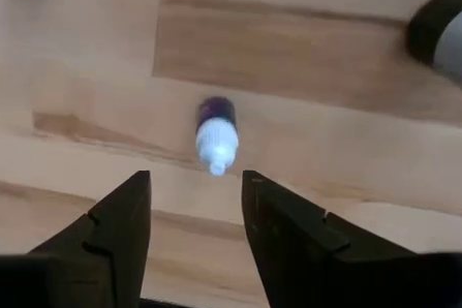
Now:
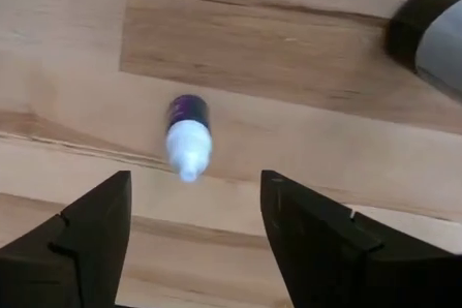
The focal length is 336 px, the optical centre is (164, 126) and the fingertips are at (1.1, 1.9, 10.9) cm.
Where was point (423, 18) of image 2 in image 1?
[440, 19]
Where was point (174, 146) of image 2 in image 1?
[202, 145]
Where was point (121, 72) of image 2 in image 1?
[154, 78]
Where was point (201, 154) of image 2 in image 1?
[228, 153]
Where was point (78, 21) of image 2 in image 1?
[115, 31]
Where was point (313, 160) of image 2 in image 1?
[337, 158]
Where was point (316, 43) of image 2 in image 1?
[339, 46]
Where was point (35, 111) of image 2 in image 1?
[76, 114]
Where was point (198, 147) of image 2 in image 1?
[225, 146]
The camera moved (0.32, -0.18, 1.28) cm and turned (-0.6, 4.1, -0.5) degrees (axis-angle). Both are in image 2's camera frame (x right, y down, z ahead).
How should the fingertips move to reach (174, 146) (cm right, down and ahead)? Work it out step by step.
Same point in image 1: (202, 145)
Lens distortion: small
Without the rotation = (202, 145) rotated by (0.6, -4.1, 0.5) degrees = (178, 142)
Parallax in x = 178 − 174 = 4 px, too small to triangulate
Depth ≈ 12.7 cm
Right of the camera = (x − centre x) × depth / focal length = (174 − 164) × 12.7 / 336 = 0.4 cm
Down from the camera = (y − centre y) × depth / focal length = (146 − 126) × 12.7 / 336 = 0.8 cm
From the fingertips = (right, down, depth) − fingertips = (0.4, 0.8, 12.7) − (1.1, 1.9, 10.9) = (-0.7, -1.1, 1.8) cm
Between the fingers? no
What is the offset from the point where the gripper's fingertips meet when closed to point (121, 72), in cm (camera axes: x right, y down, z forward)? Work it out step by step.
Same point in image 1: (154, 78)
Lens distortion: small
Without the rotation = (154, 78) rotated by (0.6, -4.1, 0.5) degrees = (130, 74)
Parallax in x = 130 − 121 = 9 px, too small to triangulate
Depth ≈ 14.6 cm
Right of the camera = (x − centre x) × depth / focal length = (121 − 164) × 14.6 / 336 = -1.9 cm
Down from the camera = (y − centre y) × depth / focal length = (72 − 126) × 14.6 / 336 = -2.3 cm
From the fingertips = (right, down, depth) − fingertips = (-1.9, -2.3, 14.6) − (1.1, 1.9, 10.9) = (-3.0, -4.2, 3.7) cm
Between the fingers? no
